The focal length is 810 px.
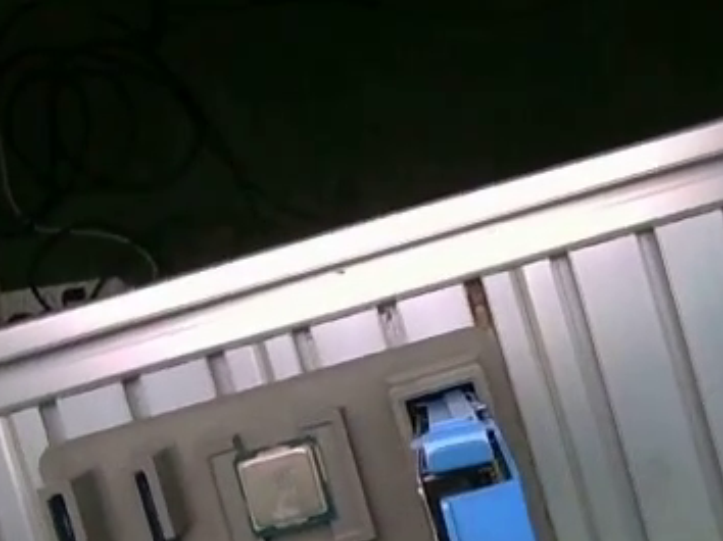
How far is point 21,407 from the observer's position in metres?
0.37

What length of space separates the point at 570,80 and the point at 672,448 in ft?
3.02

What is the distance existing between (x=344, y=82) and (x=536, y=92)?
0.28m

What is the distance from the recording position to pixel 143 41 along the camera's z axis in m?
1.24

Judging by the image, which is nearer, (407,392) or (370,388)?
(407,392)

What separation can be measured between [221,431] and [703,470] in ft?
0.70

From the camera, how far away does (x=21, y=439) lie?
37.0cm

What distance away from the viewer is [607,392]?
0.35 m

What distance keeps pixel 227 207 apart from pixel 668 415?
943 millimetres

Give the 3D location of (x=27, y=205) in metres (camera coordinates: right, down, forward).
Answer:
(-0.495, -0.096, 1.252)

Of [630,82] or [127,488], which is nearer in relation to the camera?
[127,488]

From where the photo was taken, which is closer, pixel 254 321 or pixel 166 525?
pixel 166 525

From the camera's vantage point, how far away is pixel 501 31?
3.900 feet

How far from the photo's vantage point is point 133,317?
0.37m

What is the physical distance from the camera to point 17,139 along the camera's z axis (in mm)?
1259

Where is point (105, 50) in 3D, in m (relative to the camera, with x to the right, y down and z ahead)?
(-0.377, -0.325, 1.246)

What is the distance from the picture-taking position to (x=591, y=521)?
1.147ft

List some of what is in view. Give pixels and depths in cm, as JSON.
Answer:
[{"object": "disk", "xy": [489, 533], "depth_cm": 19.7}, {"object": "processor chip", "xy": [282, 490], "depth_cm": 34.0}]
